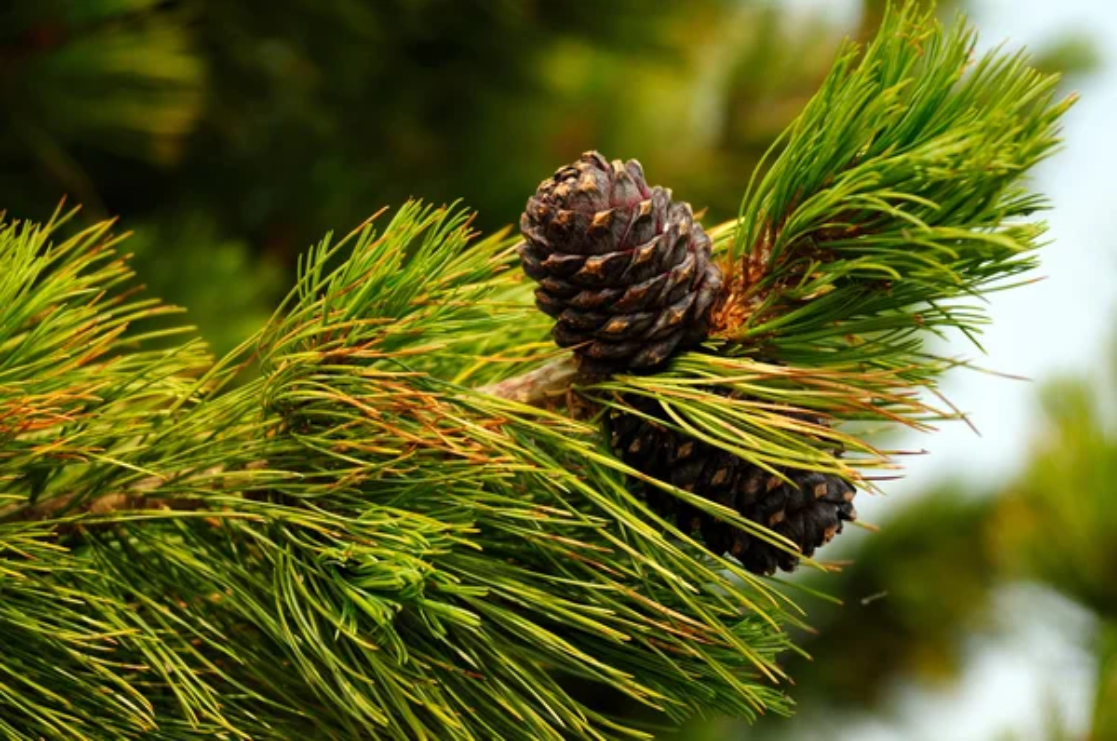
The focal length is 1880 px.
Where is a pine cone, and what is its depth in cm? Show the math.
Position in the image: (734, 490)
Endpoints: (611, 438), (833, 537)
Apparent span = sqrt((833 - 611)^2 + (537 - 438)^2) = 243 px
Physical span: about 6.8 cm
Distance = focal length * physical span / apparent span = 1880 * 6.8 / 243 = 52.6 cm
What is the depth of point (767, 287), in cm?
53.1
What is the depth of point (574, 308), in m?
0.517
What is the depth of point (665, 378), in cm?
51.8
